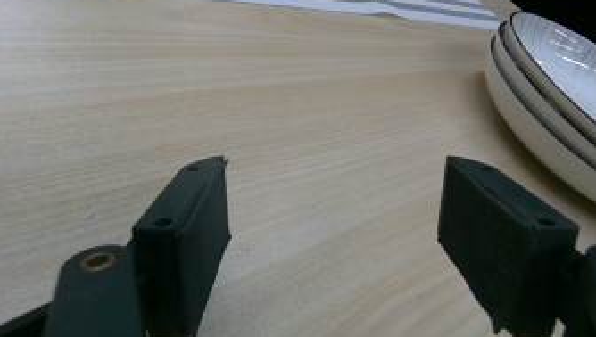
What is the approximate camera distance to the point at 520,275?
2.70 inches

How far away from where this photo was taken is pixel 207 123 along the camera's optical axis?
0.155 meters

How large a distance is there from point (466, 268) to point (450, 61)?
250mm

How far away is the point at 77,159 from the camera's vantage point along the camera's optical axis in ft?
0.404

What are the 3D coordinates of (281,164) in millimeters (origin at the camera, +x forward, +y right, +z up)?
(157, -7, 1)

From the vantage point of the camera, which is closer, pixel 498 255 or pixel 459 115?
pixel 498 255

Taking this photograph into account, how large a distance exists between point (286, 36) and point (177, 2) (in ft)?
0.199

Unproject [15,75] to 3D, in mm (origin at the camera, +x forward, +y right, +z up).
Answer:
(133, -97, 32)

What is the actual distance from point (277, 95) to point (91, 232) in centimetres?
10.2

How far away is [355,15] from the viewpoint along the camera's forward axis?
0.280 meters

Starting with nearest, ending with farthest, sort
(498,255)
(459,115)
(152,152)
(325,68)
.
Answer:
(498,255), (152,152), (325,68), (459,115)

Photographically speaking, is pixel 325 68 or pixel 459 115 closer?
pixel 325 68

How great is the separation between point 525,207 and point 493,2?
501mm

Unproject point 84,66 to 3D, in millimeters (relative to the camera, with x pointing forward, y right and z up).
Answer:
(148, -81, 39)

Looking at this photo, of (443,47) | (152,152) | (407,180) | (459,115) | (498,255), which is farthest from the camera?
(443,47)

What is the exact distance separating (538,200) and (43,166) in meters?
0.131

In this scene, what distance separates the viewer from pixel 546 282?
0.068m

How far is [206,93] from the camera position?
0.165m

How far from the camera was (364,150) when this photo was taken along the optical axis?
0.605 ft

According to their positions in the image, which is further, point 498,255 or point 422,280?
point 422,280

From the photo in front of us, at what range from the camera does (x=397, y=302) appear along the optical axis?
0.451ft

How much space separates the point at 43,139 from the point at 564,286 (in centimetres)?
14.1

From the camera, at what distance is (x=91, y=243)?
10.9 cm
